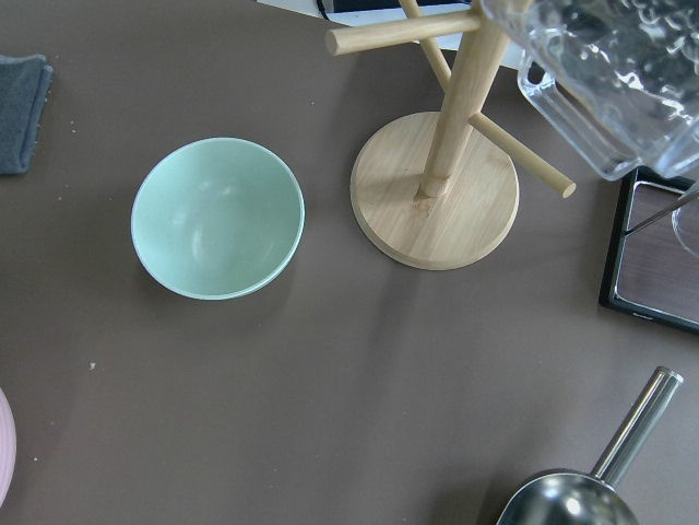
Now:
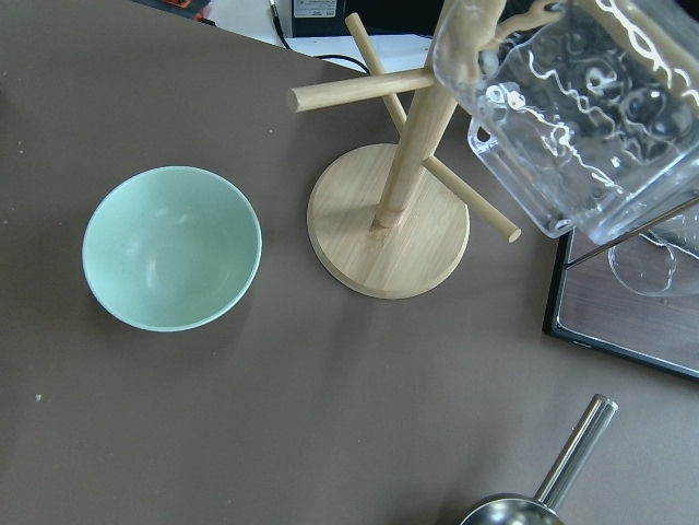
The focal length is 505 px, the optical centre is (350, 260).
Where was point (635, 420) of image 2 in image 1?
out of view
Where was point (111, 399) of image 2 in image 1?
[161, 368]
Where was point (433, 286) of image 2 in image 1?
[480, 256]
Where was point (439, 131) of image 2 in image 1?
[486, 83]
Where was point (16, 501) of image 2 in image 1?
[74, 464]
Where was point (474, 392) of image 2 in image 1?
[525, 365]
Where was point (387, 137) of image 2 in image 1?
[430, 105]
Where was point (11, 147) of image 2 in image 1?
[64, 126]
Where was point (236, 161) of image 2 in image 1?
[278, 134]
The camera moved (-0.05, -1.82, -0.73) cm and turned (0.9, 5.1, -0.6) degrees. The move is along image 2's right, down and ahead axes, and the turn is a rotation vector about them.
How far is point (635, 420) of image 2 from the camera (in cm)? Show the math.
Same point in image 1: out of view, so can't triangulate
Estimated depth ≈ 43.6 cm
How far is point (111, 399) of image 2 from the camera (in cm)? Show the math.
Same point in image 1: (161, 368)
Lens distortion: small
With the camera's turn undone = (161, 368) rotated by (-0.9, -5.1, 0.6) degrees = (106, 378)
Disparity in y = 378 − 399 = -21 px
Pixels from centre = 378 − 260 = 118 px
Depth = (focal length × move down − pixels from centre × move ahead) ÷ disparity = (505 × (-1.82) − 118 × (-0.73)) ÷ (-21) = (-919.1 − (-86.14)) ÷ (-21) = -832.96 ÷ (-21) = 39.7 cm
